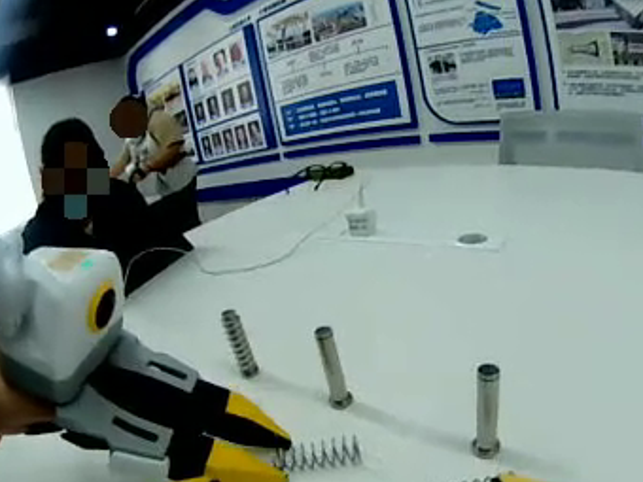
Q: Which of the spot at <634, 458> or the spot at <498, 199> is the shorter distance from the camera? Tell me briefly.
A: The spot at <634, 458>, by the look of it.
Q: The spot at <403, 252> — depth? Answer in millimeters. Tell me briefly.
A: The spot at <403, 252> sits about 505mm away.
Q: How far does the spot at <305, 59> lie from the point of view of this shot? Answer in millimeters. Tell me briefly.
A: Close to 2645mm.
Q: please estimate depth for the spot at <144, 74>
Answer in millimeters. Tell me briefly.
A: About 4052mm.
